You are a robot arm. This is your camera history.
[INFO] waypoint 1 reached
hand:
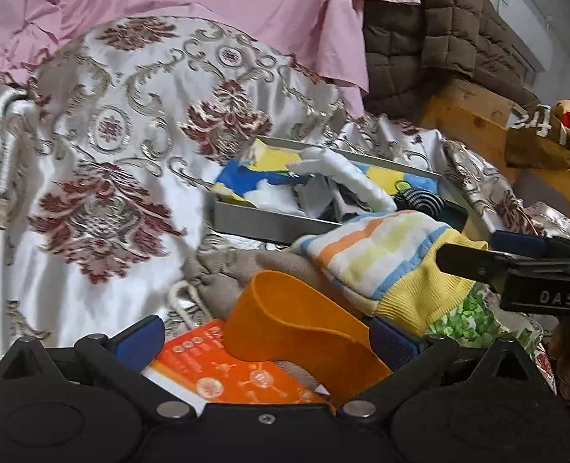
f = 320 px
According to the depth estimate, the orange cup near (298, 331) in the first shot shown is 14.1 cm from the camera.
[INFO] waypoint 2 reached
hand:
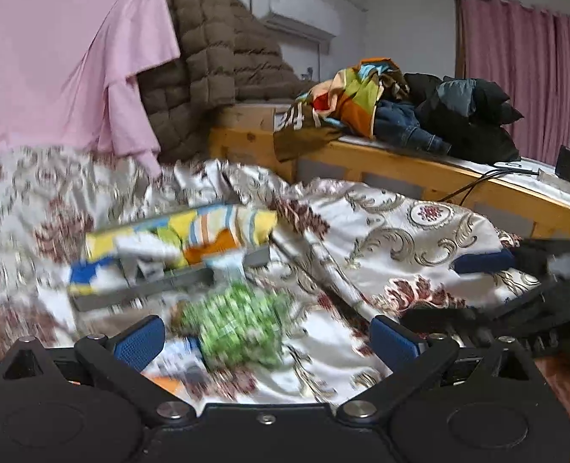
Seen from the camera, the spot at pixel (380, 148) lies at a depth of 65.4 cm.
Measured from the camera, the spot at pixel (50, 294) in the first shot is 17.8 cm away.
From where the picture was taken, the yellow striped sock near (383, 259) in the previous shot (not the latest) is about 20.2 cm away.
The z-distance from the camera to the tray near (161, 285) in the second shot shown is 47.5 cm.
